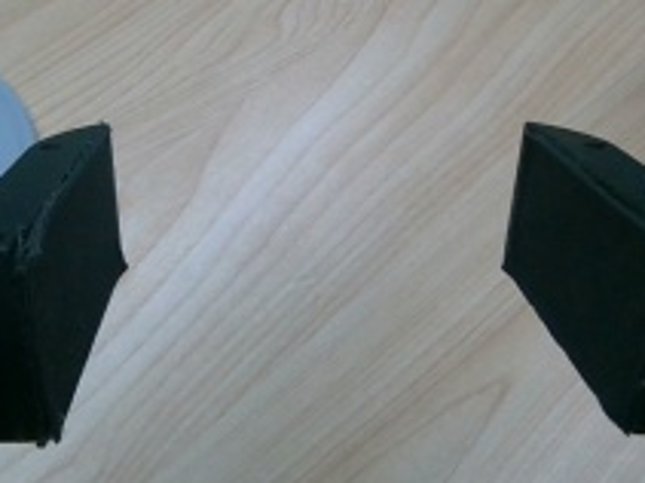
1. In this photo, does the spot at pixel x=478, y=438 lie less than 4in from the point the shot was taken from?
no
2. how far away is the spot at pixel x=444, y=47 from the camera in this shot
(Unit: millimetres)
Maybe 265mm.
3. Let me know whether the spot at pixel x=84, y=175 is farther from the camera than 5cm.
yes
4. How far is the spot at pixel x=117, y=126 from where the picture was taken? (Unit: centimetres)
Close to 23.9cm.
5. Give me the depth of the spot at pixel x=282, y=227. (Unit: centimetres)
It's 22.2cm away.
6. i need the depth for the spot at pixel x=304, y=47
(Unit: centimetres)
Close to 26.2cm.
